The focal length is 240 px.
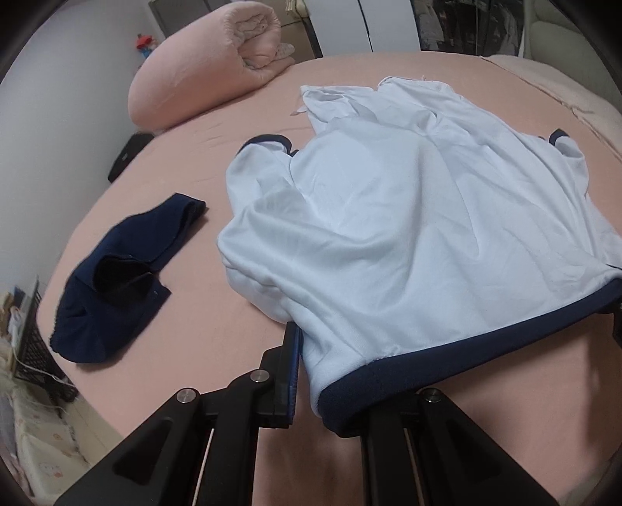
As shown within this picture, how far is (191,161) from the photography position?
1.295 ft

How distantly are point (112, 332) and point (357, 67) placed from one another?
859 mm

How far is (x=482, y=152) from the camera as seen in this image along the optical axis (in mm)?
174

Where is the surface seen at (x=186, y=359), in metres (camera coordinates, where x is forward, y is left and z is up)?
(0.150, 0.088, -0.069)

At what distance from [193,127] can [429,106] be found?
0.636m

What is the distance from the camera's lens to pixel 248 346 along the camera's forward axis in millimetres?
147

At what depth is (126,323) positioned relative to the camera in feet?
0.541

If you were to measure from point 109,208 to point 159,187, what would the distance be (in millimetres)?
216

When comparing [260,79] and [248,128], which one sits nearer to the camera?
[248,128]

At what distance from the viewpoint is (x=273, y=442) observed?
0.108 meters

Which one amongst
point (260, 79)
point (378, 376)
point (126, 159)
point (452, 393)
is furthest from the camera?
point (126, 159)

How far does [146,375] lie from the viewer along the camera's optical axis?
147mm

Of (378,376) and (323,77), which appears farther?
(323,77)

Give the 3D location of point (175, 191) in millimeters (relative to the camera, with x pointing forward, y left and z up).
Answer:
(338, 217, 121)

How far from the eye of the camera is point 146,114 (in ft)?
1.932

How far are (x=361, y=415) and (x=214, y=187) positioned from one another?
0.309 meters

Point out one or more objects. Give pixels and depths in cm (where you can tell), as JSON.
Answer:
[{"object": "white shirt", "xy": [408, 214], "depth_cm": 13.2}, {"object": "pink bed", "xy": [194, 136], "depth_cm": 50.6}, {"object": "crumpled navy garment", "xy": [116, 283], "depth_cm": 17.2}, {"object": "navy hem band", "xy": [466, 350]}, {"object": "rolled pink quilt", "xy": [205, 58]}]

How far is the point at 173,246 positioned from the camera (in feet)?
0.734
